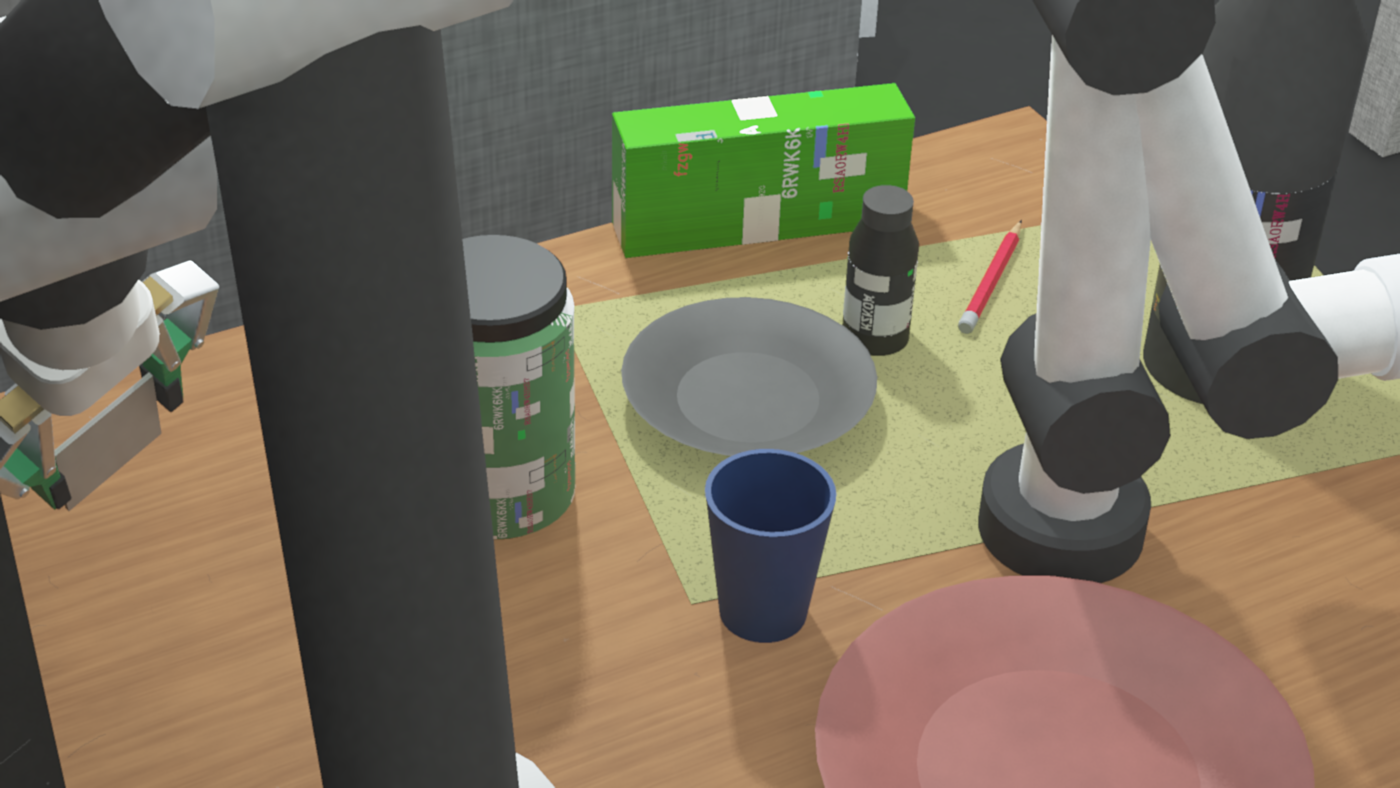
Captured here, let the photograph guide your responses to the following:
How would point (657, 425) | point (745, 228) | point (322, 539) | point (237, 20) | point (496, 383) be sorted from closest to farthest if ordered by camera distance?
point (237, 20) → point (322, 539) → point (496, 383) → point (657, 425) → point (745, 228)

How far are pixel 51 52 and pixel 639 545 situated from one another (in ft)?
1.953

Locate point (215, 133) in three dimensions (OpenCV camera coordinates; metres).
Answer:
(-0.146, -0.079, 0.687)

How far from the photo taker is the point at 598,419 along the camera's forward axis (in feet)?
4.408

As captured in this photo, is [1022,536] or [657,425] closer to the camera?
[1022,536]

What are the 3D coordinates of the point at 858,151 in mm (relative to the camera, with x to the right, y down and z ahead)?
(102, -155, 1459)

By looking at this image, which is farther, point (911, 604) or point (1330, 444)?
point (1330, 444)

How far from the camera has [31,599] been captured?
3.984 ft

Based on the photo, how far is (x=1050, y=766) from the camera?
44.79 inches

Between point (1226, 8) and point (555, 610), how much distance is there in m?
0.490

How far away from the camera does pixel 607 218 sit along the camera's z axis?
5.994 feet

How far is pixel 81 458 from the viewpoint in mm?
1042

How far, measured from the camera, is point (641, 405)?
132.3 cm

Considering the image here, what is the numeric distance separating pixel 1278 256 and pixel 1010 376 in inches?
7.60

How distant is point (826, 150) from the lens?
4.767 ft

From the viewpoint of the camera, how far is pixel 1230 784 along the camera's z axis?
1126 millimetres

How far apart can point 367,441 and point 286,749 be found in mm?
449
